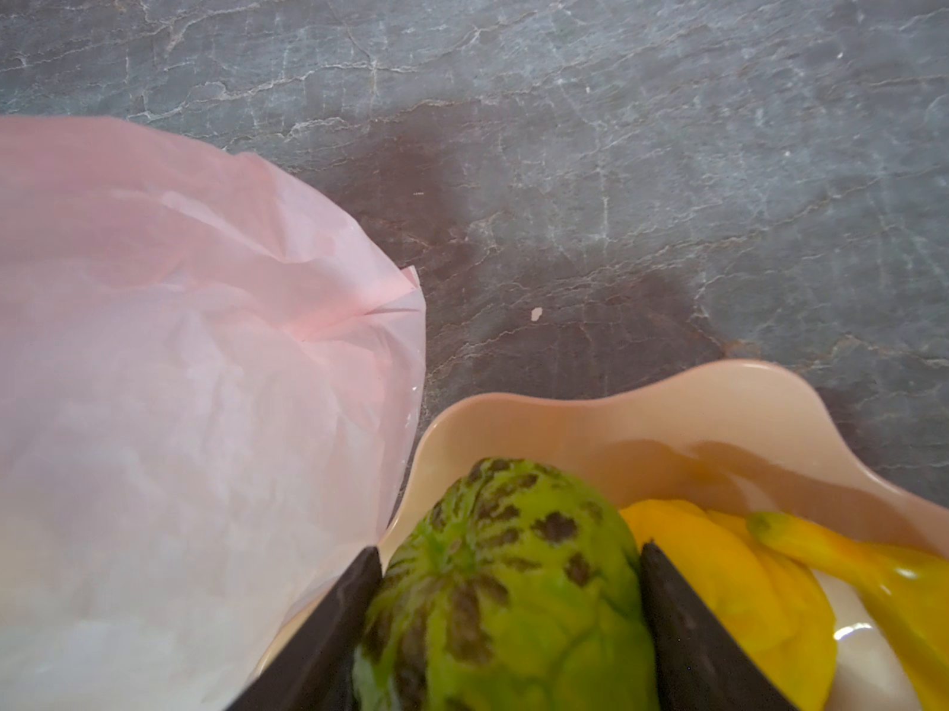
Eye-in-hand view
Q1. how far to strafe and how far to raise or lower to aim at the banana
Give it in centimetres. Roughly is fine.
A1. right: 11 / down: 2

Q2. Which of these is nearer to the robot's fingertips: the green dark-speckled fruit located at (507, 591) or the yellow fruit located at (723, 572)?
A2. green dark-speckled fruit

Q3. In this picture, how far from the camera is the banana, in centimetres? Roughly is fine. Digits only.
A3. 10

